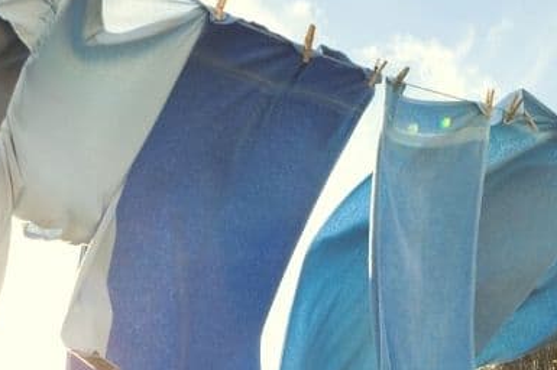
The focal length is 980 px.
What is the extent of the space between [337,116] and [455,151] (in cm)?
46

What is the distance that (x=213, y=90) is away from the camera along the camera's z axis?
126 inches

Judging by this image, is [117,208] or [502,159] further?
[502,159]

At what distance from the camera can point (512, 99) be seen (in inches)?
146

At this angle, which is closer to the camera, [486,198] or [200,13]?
[200,13]

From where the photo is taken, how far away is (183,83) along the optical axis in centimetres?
316

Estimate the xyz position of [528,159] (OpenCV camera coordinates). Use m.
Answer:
(0.96, -0.10, 3.82)

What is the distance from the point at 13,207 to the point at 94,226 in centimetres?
24

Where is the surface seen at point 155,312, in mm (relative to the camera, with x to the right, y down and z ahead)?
(-397, 413, 3146)

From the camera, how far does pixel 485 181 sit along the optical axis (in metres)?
3.78

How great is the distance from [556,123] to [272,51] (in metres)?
1.25

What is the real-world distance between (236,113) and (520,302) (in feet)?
4.56

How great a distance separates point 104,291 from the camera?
273 centimetres

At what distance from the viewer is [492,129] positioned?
12.4 feet

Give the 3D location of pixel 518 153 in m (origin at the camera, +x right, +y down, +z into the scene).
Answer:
(0.91, -0.12, 3.77)

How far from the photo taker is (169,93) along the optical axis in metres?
2.99

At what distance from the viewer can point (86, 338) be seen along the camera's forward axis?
103 inches

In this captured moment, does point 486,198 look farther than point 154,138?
Yes

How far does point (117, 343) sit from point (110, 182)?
57cm

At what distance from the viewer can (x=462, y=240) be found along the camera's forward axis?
3.50m

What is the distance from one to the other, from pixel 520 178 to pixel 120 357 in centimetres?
170
